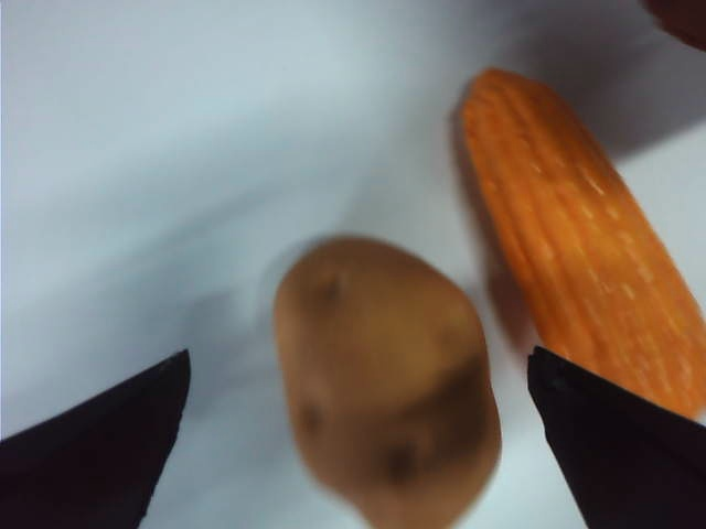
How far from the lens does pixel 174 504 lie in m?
0.09

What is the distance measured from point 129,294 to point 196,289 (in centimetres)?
2.7

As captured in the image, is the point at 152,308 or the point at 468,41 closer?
the point at 152,308

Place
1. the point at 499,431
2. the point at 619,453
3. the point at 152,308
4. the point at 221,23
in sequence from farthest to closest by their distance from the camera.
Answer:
the point at 221,23
the point at 152,308
the point at 499,431
the point at 619,453

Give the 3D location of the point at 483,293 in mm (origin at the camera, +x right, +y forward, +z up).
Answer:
(52, 213, -12)

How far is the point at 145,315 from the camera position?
0.20 meters

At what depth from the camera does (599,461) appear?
0.08 metres

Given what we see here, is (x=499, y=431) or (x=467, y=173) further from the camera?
(x=467, y=173)

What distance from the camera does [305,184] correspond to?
215 mm

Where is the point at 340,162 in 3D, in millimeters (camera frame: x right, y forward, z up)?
(-9, 217, 45)

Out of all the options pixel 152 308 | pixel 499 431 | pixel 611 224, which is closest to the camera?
pixel 499 431

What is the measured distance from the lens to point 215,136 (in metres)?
0.22

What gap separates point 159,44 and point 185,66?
16mm

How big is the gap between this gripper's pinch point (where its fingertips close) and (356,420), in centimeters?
1.7

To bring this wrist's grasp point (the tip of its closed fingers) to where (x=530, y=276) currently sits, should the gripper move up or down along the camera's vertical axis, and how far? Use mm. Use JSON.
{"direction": "up", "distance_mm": 23}

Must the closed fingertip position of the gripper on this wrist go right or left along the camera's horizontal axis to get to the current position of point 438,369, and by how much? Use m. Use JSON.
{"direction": "right", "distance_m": 0.022}

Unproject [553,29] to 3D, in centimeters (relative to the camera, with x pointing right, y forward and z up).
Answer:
(8.7, 22.8, 10.7)

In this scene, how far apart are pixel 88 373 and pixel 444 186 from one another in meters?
0.16

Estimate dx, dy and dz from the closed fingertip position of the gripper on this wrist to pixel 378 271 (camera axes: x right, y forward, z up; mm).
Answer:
(5, 19, 25)

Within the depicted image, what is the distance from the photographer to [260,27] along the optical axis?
0.23 meters

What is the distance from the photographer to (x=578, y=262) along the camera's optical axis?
0.16 meters

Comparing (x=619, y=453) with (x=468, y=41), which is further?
(x=468, y=41)

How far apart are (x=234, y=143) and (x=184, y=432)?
151 mm

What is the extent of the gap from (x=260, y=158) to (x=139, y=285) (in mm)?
73

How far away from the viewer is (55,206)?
21.0 cm

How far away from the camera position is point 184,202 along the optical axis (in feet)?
0.70

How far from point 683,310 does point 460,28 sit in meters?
0.15
